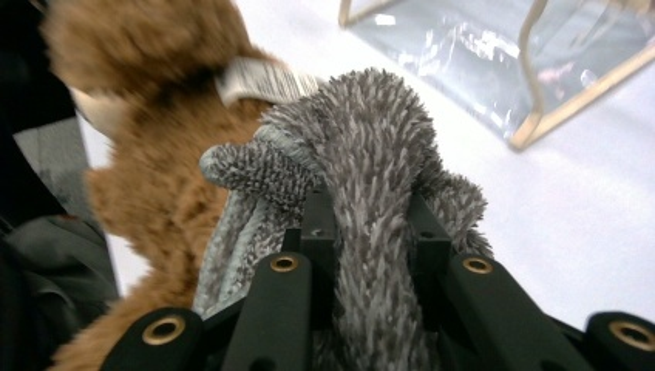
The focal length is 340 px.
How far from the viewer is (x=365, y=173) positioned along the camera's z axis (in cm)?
8.8

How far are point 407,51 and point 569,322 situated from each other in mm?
264

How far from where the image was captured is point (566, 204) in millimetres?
212

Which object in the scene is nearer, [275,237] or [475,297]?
[475,297]

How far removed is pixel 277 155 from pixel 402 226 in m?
0.05

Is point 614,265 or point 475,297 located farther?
point 614,265

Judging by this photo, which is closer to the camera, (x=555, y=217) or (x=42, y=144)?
(x=555, y=217)

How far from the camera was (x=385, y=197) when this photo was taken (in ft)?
0.28

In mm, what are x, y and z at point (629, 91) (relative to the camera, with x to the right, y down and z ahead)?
(233, -72, 257)

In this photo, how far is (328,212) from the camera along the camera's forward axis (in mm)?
85

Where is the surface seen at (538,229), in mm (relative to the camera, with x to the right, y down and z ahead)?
(129, 27, 205)

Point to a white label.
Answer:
(258, 76)

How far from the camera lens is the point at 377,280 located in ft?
0.24

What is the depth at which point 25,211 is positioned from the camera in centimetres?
46.9

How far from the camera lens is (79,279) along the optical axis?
0.36m

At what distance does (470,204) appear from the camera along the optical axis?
0.331 feet

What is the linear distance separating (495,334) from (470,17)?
38.4 centimetres
